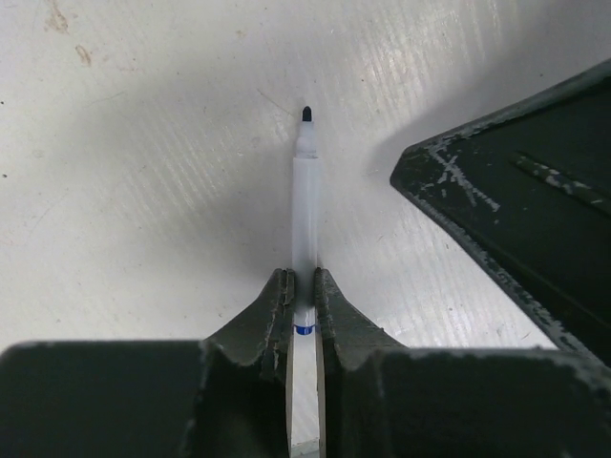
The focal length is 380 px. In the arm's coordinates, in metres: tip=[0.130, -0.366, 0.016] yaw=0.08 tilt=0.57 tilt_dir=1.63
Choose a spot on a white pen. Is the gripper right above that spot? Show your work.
White pen: pixel (306, 171)
Spot straight below the gripper: (306, 277)
Error right in the image ≈ 0.000 m
Error up in the image ≈ 0.042 m
Image right, in the arm's axes = (cos(yaw), sin(yaw)) = (cos(0.08), sin(0.08)) = (0.997, 0.080)
Image up, in the arm's axes = (-sin(yaw), cos(yaw)) = (-0.080, 0.997)
Move = error right × image right + error up × image up = 0.000 × (0.997, 0.080) + 0.042 × (-0.080, 0.997) = (-0.003, 0.042) m
New position = tip + move = (0.130, -0.366) + (-0.003, 0.042) = (0.127, -0.324) m
Length of the move = √((-0.003)² + 0.042²) = 0.042 m
Lined up (within 0.02 m)? 0.042 ≥ 0.02, so no
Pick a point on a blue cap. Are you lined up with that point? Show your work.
Blue cap: pixel (302, 329)
Spot straight below the gripper: (306, 277)
Error right in the image ≈ -0.002 m
Error up in the image ≈ -0.024 m
Image right, in the arm's axes = (cos(yaw), sin(yaw)) = (cos(0.08), sin(0.08)) = (0.997, 0.080)
Image up, in the arm's axes = (-sin(yaw), cos(yaw)) = (-0.080, 0.997)
Move = error right × image right + error up × image up = -0.002 × (0.997, 0.080) + (-0.024) × (-0.080, 0.997) = (0.000, -0.024) m
New position = tip + move = (0.130, -0.366) + (0.000, -0.024) = (0.130, -0.390) m
Length of the move = √(0.000² + (-0.024)²) = 0.024 m
Lined up (within 0.02 m)? 0.024 ≥ 0.02, so no
